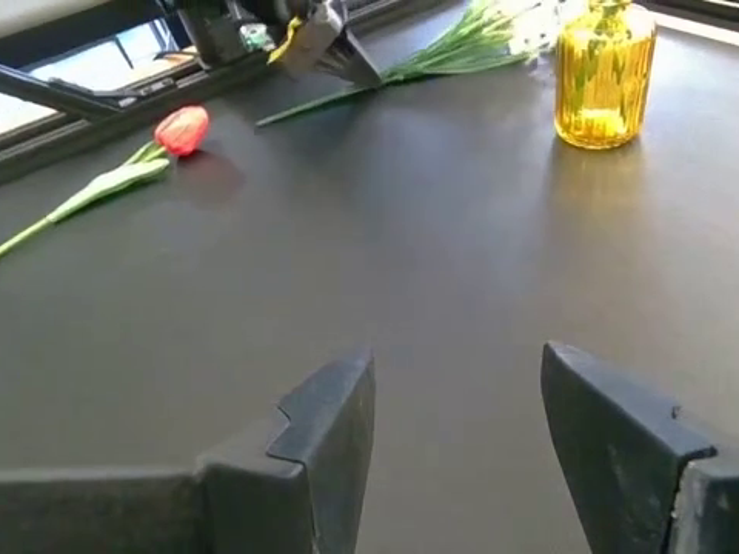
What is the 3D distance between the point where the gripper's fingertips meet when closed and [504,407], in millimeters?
139

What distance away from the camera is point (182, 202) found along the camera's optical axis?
42.7 cm

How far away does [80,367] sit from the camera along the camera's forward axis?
32.2cm

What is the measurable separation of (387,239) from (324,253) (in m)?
0.043

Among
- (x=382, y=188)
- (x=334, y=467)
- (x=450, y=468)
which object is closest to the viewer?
(x=334, y=467)

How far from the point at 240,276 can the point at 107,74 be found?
42.6cm

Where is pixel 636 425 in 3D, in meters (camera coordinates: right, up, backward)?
(0.037, -0.020, -0.065)

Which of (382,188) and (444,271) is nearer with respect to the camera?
(444,271)

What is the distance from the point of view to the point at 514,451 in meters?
0.218

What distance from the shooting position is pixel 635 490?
6.6cm

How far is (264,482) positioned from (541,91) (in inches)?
17.16

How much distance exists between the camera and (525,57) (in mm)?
464

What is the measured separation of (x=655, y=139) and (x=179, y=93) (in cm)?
46.0

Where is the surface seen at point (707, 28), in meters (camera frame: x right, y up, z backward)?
(0.308, 0.228, -0.425)

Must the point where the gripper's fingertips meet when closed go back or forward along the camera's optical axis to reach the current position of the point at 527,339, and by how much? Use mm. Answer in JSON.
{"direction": "forward", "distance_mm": 148}

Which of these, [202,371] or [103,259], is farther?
[103,259]

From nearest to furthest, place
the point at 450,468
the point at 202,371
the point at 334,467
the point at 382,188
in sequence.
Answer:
the point at 334,467
the point at 450,468
the point at 202,371
the point at 382,188

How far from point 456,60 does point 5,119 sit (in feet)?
1.595

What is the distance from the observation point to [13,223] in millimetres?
468

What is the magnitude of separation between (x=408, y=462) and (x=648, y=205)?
0.216 meters

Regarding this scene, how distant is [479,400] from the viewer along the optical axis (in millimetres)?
239

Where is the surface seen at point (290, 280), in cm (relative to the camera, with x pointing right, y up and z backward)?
(-5.0, -0.2, -32.9)

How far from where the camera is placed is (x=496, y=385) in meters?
0.242

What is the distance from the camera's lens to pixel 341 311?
301 mm

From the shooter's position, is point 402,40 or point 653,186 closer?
point 653,186

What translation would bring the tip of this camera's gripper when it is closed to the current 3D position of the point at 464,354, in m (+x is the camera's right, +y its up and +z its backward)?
(0.027, -0.022, -0.152)

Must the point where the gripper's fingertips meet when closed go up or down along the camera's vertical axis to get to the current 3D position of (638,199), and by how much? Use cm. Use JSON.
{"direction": "up", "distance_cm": 6.8}
